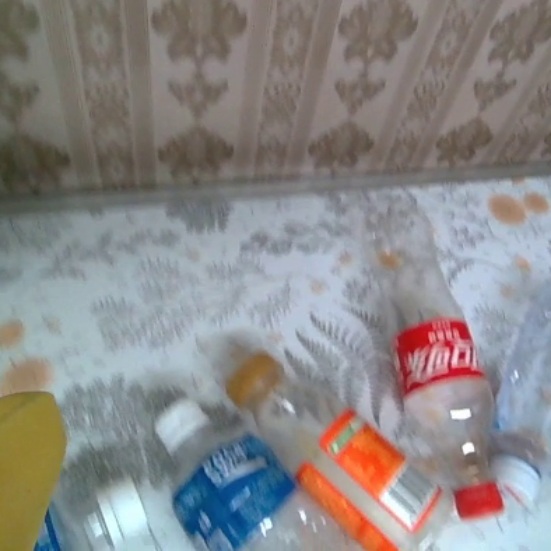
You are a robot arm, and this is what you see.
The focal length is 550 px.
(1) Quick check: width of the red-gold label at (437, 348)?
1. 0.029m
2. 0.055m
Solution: 2
